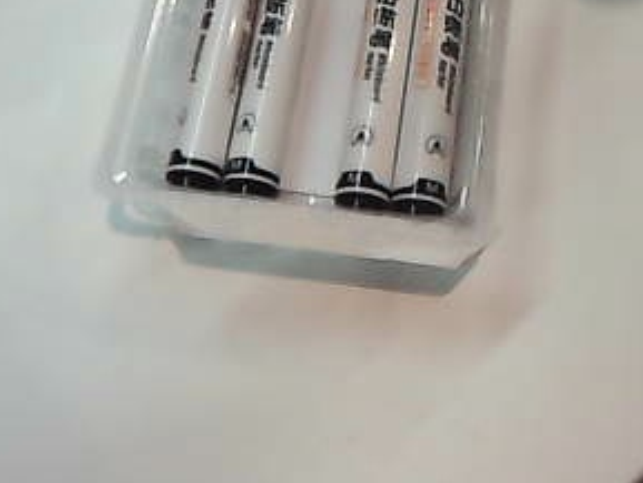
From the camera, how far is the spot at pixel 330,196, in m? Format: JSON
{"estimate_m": 0.294}
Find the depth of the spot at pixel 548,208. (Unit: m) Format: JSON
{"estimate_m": 0.291}
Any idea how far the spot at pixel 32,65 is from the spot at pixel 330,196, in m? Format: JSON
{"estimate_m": 0.105}
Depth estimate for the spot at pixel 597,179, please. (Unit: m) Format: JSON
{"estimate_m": 0.292}
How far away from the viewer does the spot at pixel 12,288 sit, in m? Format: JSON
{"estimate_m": 0.295}
